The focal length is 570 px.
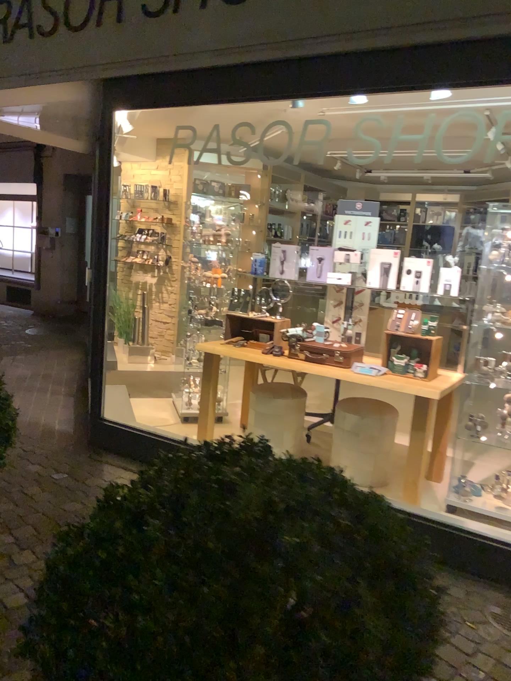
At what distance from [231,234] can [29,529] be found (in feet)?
8.53

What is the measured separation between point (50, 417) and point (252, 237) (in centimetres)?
209

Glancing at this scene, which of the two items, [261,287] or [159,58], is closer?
[159,58]

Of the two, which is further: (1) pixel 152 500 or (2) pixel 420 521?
(2) pixel 420 521

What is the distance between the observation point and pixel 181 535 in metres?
1.02

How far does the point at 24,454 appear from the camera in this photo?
3.58 m

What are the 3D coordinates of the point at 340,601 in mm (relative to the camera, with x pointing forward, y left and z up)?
(1034, -157, -488)

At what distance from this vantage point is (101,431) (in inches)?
153

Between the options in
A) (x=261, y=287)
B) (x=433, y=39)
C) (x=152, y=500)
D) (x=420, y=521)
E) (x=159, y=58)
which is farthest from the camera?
(x=261, y=287)

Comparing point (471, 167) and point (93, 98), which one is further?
point (93, 98)

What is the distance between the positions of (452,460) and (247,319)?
1.67m

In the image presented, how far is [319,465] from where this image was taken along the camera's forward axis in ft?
4.57

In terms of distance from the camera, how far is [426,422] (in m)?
3.61

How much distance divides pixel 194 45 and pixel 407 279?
1.88m

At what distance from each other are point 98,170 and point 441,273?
7.51ft

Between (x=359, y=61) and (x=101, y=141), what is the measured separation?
1.75 metres

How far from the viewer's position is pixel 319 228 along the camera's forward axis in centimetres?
428

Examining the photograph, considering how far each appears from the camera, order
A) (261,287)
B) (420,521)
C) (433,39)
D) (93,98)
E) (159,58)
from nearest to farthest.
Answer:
(433,39), (420,521), (159,58), (93,98), (261,287)

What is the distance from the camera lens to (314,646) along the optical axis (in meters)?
0.91

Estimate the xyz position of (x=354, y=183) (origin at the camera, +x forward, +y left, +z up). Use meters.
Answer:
(2.94, -0.51, 0.77)

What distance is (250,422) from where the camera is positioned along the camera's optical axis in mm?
3895

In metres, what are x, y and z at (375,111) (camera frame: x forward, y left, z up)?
(2.81, -0.60, 1.09)

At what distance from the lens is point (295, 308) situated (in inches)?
172
